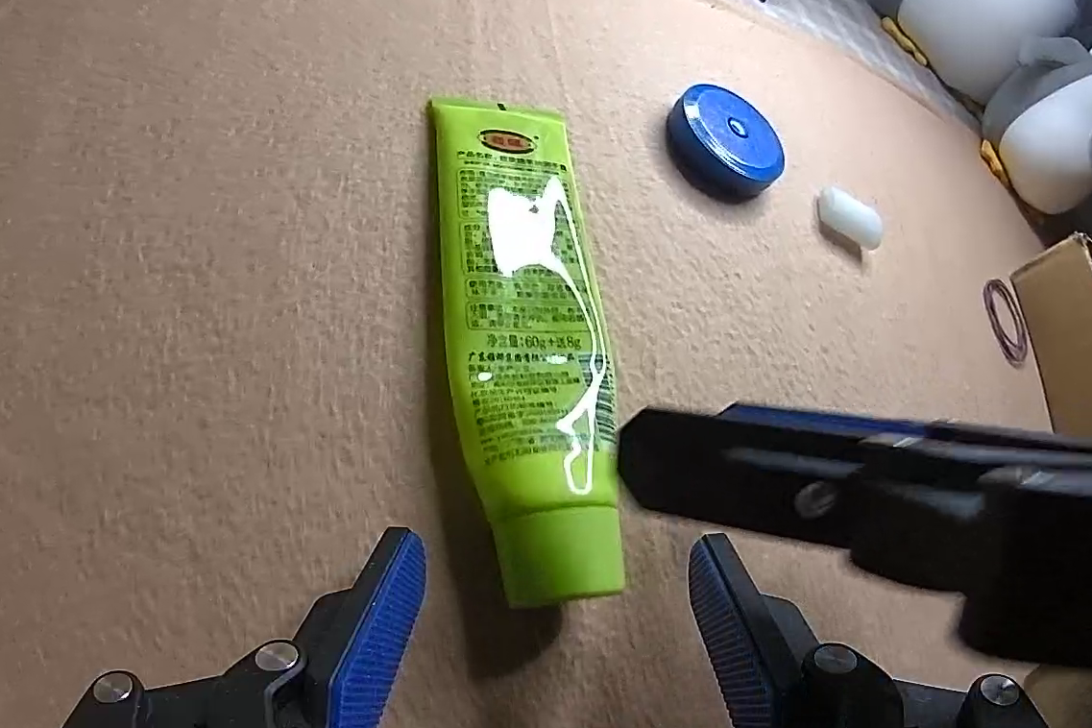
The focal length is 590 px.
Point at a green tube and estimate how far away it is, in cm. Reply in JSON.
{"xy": [525, 325], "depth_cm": 14.5}
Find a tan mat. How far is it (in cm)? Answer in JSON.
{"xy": [125, 308], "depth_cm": 12.0}
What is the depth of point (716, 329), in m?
0.188
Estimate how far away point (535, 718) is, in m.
0.129
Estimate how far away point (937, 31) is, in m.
0.362
